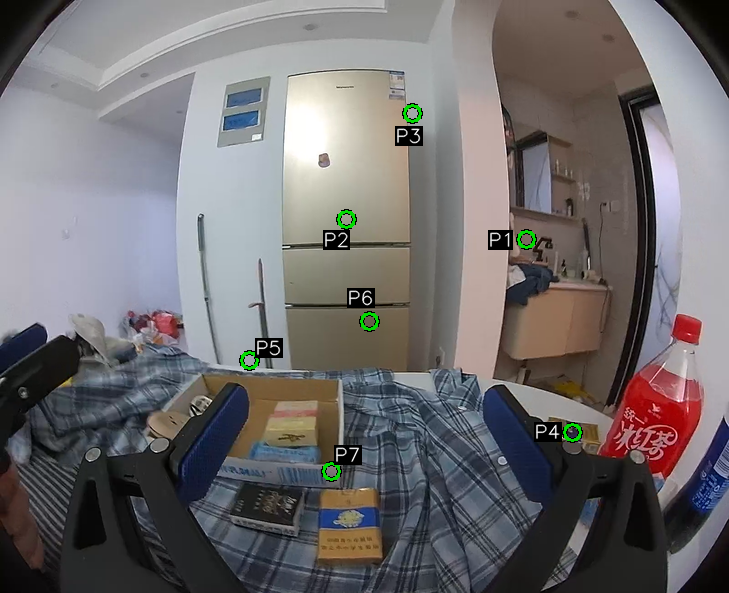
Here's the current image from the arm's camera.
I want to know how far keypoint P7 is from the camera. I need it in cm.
Approximately 24.3 centimeters.

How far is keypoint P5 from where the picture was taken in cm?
About 176.2 centimeters from the camera.

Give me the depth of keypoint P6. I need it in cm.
Its depth is about 116.4 centimeters.

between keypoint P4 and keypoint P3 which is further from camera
Keypoint P3 sits farther back.

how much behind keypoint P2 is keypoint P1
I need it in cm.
Keypoint P1 sits 48.0 centimeters further back.

